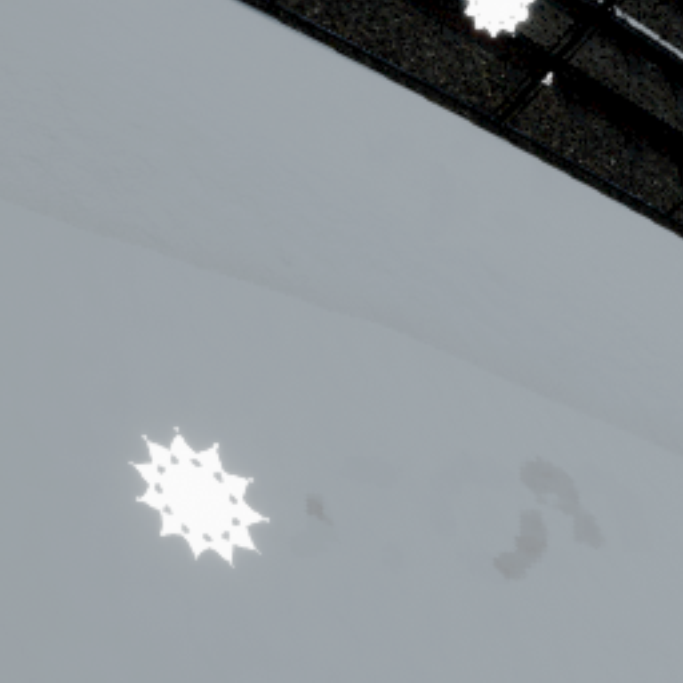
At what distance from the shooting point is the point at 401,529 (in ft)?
11.1

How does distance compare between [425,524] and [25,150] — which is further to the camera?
[25,150]

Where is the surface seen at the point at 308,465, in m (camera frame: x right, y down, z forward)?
(-0.15, 0.48, 3.30)

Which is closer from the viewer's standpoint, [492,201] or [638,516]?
[638,516]

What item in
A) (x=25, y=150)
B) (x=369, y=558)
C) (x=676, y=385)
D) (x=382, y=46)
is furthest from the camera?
(x=382, y=46)

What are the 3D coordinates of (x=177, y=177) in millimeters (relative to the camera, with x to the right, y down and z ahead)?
(-841, -814, 4200)

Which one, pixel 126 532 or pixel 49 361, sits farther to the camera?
pixel 49 361

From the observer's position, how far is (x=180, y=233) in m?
4.08

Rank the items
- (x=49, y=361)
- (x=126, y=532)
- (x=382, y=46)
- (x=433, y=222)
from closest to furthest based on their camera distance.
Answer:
1. (x=126, y=532)
2. (x=49, y=361)
3. (x=433, y=222)
4. (x=382, y=46)

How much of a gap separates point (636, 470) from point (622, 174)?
3.69m

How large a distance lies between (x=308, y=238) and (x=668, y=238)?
4.10 m

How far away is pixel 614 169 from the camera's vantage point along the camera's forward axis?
7562 millimetres

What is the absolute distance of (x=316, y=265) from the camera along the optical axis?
4524mm

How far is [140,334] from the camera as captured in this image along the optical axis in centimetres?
320

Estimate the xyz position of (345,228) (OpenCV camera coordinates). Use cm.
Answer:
(-1, -62, 475)

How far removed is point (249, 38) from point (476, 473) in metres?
3.22

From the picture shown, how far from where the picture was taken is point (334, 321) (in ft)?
13.0

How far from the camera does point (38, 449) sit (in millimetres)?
2642

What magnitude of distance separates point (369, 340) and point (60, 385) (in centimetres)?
160

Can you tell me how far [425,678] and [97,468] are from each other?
4.46 feet

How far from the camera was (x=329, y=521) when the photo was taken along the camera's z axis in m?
3.18

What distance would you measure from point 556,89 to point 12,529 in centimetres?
658

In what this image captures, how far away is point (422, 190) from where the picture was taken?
18.2 ft
